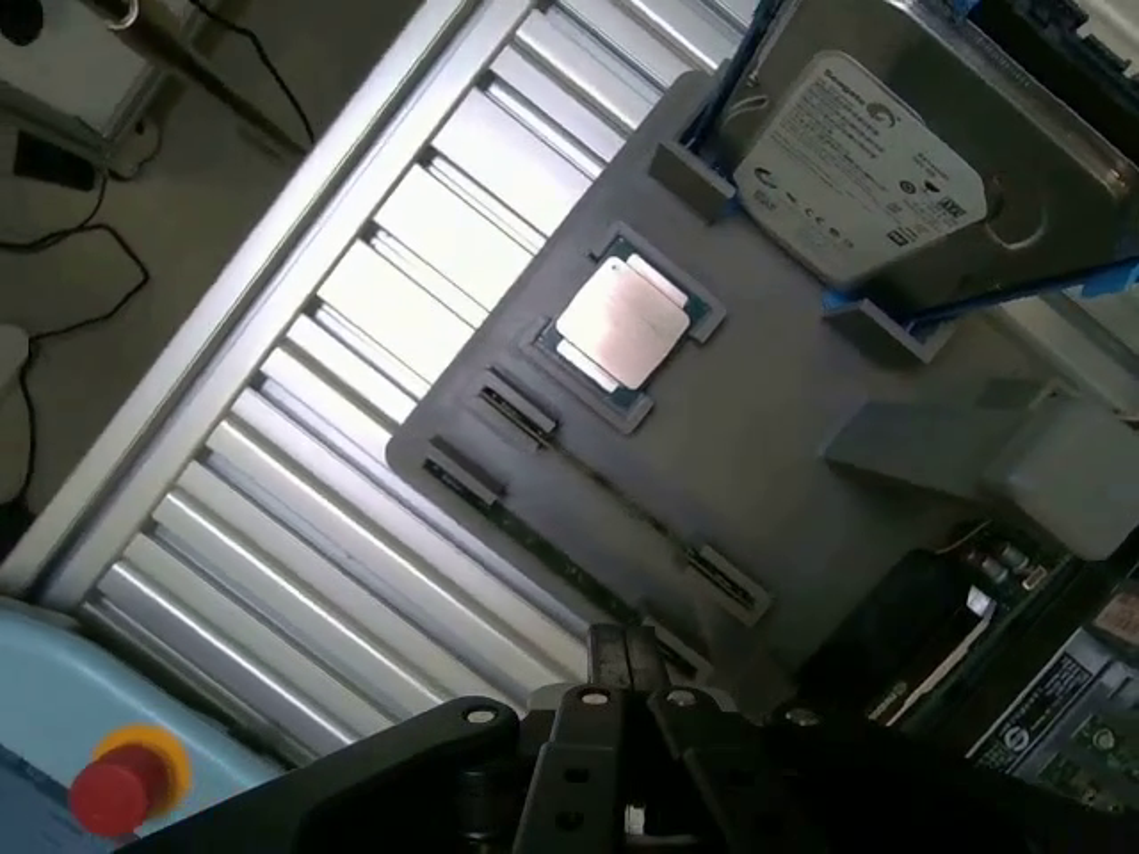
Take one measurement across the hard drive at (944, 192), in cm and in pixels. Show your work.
Actual size: about 9.6 cm
Edge pixels: (765, 39), (1042, 277)
Apparent size = sqrt((1042 - 765)^2 + (277 - 39)^2) = 365 px
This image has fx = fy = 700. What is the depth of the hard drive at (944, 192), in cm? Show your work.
Depth = focal length * actual size / apparent size = 700 * 9.6 / 365 = 18.4 cm
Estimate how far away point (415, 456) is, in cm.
29.5
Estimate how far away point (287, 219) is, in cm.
29.3
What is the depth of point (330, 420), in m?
0.302
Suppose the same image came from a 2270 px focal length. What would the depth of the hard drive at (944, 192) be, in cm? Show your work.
Depth = focal length * actual size / apparent size = 2270 * 9.6 / 365 = 59.7 cm
